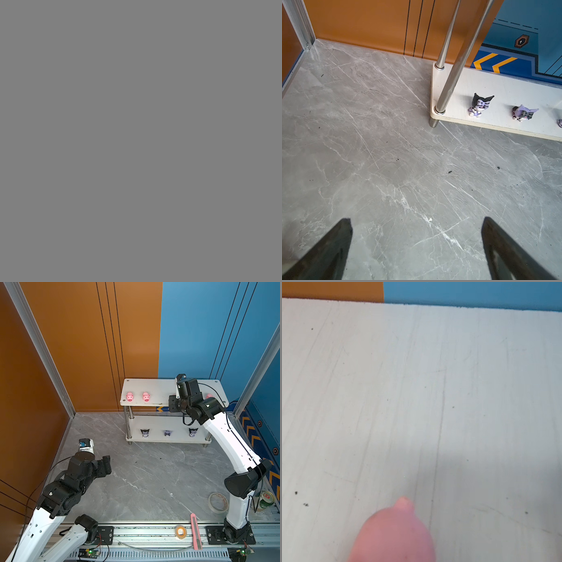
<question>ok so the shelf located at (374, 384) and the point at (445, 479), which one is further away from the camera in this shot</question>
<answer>The shelf located at (374, 384)</answer>
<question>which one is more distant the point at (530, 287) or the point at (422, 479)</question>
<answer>The point at (530, 287)</answer>
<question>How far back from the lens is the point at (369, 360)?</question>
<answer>6.8 in</answer>
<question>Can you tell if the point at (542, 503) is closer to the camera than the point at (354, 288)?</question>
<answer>Yes</answer>
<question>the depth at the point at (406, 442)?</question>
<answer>5.4 in</answer>
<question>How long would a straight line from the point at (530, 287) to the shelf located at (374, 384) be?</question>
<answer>10.2 in</answer>
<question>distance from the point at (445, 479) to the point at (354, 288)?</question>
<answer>11.7 in</answer>
